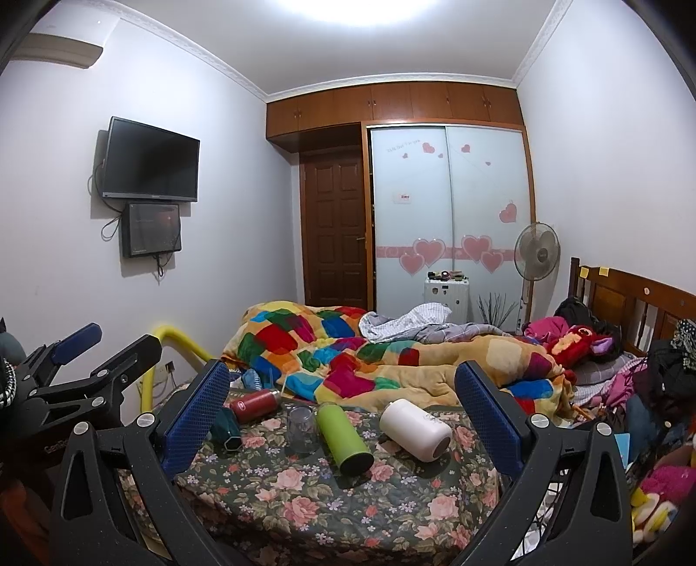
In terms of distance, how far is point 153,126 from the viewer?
103.9 centimetres

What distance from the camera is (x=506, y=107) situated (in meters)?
1.722

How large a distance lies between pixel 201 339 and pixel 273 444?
1460 mm

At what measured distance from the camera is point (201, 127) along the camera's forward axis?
4.963 feet

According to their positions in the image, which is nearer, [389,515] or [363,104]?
[389,515]

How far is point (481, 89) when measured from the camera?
68.79 inches

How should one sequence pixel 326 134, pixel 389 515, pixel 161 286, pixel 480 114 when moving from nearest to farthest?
1. pixel 389 515
2. pixel 161 286
3. pixel 480 114
4. pixel 326 134

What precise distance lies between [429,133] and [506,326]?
6.119ft

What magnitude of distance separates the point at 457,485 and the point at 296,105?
117.50 inches

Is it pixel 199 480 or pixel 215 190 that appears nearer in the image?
pixel 199 480

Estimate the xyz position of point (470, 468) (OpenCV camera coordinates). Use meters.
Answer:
(0.246, 0.338, 0.376)

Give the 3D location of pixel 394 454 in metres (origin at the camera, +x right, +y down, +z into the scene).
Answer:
(0.107, 0.327, 0.446)

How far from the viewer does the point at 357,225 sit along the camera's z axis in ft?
9.768

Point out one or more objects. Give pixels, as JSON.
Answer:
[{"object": "glass cup", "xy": [303, 431]}]

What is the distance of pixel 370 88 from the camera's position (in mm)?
2033

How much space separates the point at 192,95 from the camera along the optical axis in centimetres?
133.3

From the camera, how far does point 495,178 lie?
6.378 ft

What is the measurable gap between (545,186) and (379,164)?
1488 mm
